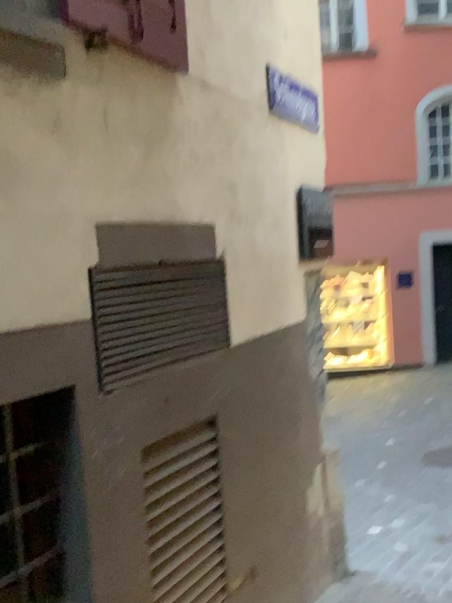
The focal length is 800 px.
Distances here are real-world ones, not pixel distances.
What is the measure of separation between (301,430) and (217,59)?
5.97 ft

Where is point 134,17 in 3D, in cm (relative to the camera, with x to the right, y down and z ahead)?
(-29, -90, 261)

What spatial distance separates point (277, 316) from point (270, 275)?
21 centimetres

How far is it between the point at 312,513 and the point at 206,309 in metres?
1.61

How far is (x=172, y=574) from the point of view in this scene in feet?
9.08

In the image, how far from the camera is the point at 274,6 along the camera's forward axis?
3944mm

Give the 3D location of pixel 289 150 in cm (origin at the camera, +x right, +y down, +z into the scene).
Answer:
(32, -76, 407)

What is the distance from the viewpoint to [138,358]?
8.67ft

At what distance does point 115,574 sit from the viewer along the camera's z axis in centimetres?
244

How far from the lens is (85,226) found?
2.41m

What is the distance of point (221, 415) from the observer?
10.3 ft

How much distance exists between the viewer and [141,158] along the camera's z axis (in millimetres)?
2687

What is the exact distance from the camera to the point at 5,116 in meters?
2.14

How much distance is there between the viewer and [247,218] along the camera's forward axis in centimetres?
351

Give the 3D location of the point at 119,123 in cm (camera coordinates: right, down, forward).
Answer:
(-34, -56, 258)
